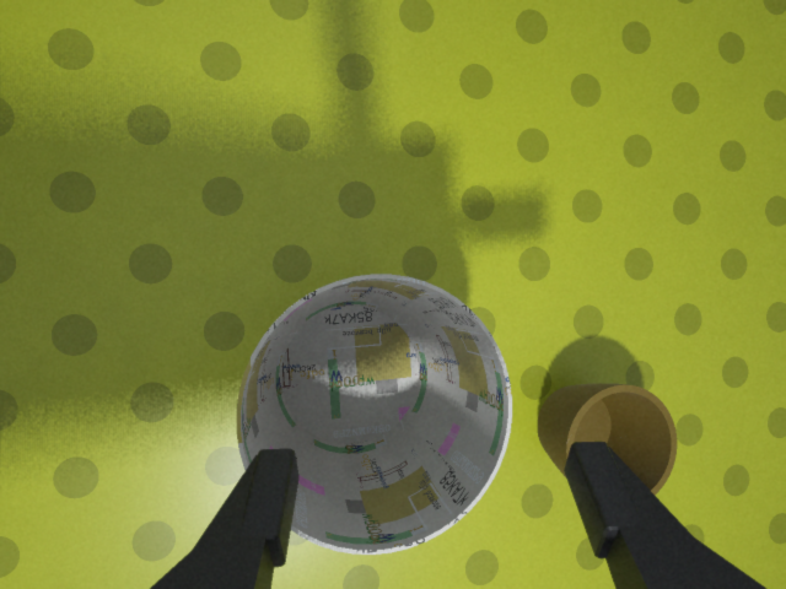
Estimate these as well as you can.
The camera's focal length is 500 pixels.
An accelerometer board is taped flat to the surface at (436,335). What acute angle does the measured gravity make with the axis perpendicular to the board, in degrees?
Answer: 80°
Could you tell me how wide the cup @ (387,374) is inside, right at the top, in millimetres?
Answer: 91 millimeters
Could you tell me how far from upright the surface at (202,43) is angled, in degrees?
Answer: 90°
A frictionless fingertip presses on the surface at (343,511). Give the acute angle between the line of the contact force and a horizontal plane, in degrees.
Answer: 3°
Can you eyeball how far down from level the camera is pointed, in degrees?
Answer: 78°
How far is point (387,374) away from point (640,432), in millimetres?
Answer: 134 millimeters
